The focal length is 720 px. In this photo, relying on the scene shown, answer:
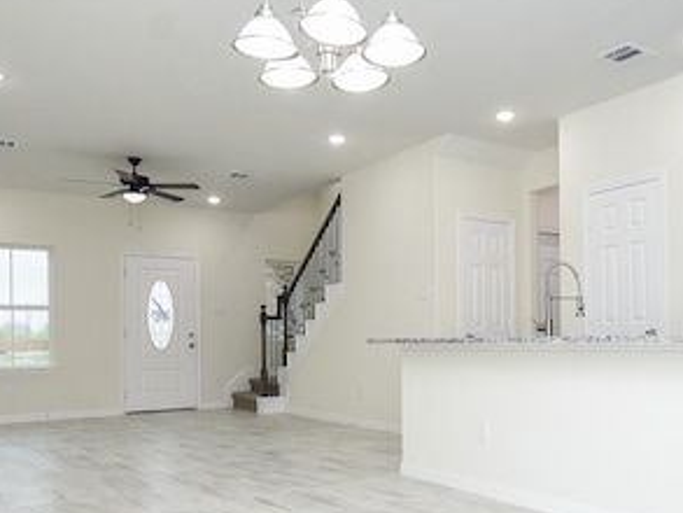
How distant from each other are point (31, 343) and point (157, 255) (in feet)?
6.40

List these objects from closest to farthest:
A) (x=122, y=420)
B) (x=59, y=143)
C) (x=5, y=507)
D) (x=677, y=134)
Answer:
1. (x=5, y=507)
2. (x=677, y=134)
3. (x=59, y=143)
4. (x=122, y=420)

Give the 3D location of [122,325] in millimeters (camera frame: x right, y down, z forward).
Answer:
(-2888, 957, 9841)

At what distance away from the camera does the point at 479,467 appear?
4.43m

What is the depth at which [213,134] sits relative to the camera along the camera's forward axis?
710 cm

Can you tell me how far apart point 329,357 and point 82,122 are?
12.4 ft

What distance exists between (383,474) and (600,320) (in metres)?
2.26

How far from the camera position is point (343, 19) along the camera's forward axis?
2.70m

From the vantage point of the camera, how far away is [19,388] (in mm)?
9139

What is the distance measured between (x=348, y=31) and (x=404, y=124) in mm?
4095

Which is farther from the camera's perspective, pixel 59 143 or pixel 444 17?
pixel 59 143

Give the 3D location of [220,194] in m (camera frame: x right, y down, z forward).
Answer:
(-1.55, -0.77, 9.75)

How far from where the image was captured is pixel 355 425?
8.06 m

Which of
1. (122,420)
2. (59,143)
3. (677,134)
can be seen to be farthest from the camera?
(122,420)

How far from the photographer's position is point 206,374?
10317 mm

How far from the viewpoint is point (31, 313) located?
9422 millimetres

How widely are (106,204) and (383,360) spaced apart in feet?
14.6

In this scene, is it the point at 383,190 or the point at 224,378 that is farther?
the point at 224,378

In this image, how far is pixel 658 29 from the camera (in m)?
4.64

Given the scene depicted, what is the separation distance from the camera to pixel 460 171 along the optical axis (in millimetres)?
7341

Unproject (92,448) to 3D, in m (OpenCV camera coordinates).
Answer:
(-2.28, 1.80, 6.72)

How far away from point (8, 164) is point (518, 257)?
5.58m

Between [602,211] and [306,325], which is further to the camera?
[306,325]
